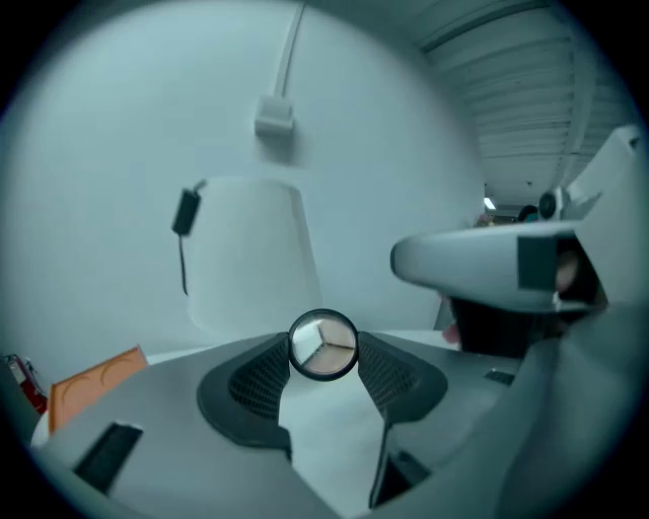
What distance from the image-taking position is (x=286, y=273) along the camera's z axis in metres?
0.170

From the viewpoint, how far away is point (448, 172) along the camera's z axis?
65.1cm

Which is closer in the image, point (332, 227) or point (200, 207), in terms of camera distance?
point (200, 207)

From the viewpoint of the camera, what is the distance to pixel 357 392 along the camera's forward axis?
0.926 ft

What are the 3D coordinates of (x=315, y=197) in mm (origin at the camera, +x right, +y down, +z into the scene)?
(-23, -163, 388)

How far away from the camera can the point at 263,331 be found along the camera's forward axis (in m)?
0.150

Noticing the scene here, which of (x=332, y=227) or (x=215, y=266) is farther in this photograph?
(x=332, y=227)

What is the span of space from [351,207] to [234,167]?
0.325 m

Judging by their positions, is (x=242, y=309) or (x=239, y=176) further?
(x=239, y=176)

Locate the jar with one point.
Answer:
[322, 344]

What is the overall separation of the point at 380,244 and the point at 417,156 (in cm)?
43.4

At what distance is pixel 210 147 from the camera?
0.254m

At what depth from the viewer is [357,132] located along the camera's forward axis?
0.394m

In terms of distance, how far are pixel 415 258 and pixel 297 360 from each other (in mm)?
93

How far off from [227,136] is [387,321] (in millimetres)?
834

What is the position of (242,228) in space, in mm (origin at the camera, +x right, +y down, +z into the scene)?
(-85, -31, 148)

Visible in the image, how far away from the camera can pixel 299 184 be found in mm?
364

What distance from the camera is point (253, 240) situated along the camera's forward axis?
0.152 m
